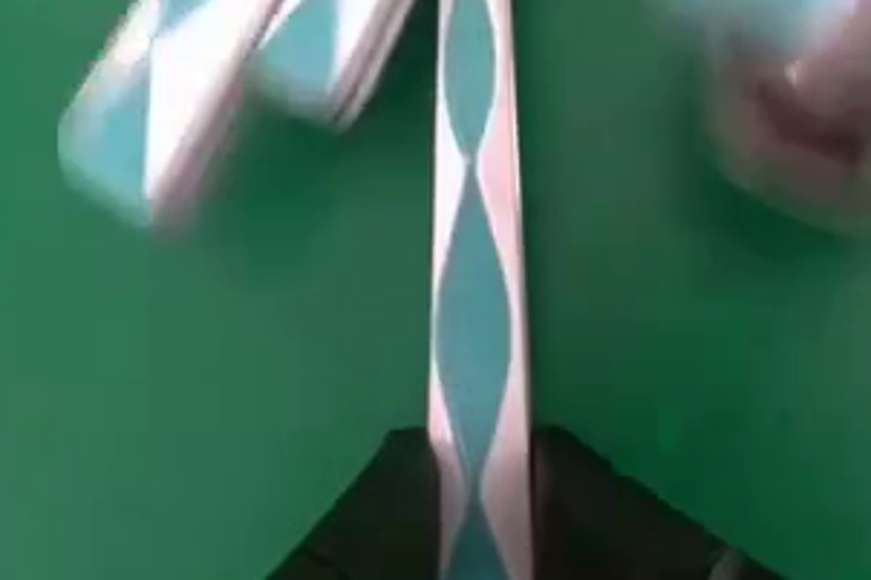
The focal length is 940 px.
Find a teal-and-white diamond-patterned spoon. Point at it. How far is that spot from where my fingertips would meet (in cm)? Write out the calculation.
Where the fingertips would meet: at (480, 472), depth ≈ 10.9 cm
Teal-and-white diamond-patterned spoon: at (474, 333), depth ≈ 9.9 cm
Ahead = object depth - fingertip depth = 9.9 - 10.9 = -1.0 cm
Right of the fingertips ≈ -0.2 cm
Down from the fingertips ≈ -1.6 cm
Total distance = √(ahead² + right² + down²) = √((-1.0)² + (-0.2)² + (-1.6)²) = 1.9 cm
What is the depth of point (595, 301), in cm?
9.8
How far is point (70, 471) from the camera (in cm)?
11.6
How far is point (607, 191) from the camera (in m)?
0.098
